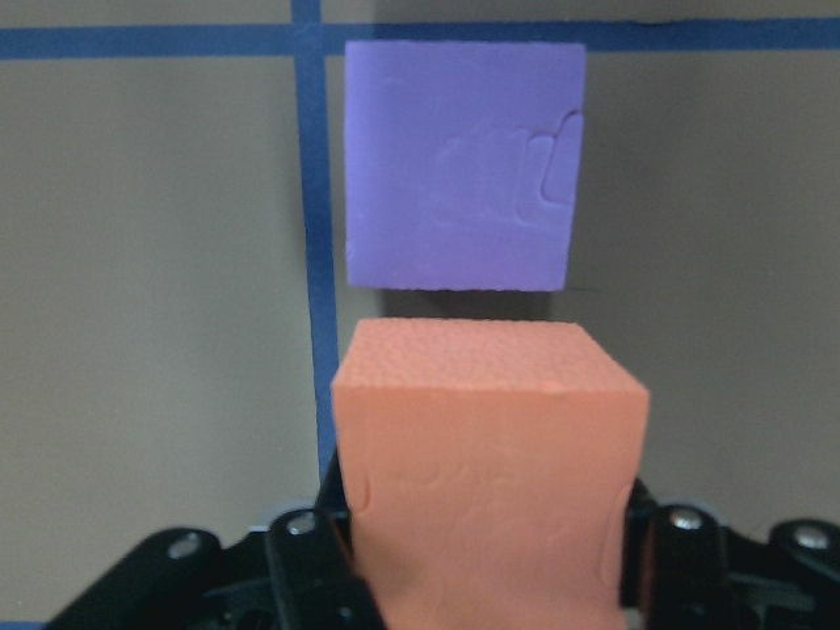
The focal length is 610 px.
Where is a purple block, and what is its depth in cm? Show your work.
Location: (463, 163)
Endpoints: (462, 290), (466, 42)
Size in pixels = √((466 − 462)² + (290 − 42)²) = 248 px
Actual size ≈ 5.9 cm
Depth = focal length × actual size ÷ size in pixels = 610 × 5.9 ÷ 248 = 14.5 cm
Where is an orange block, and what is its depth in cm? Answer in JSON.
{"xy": [488, 471], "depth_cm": 11.7}
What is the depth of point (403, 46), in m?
0.141
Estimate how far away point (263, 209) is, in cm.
21.2
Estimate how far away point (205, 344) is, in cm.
22.6
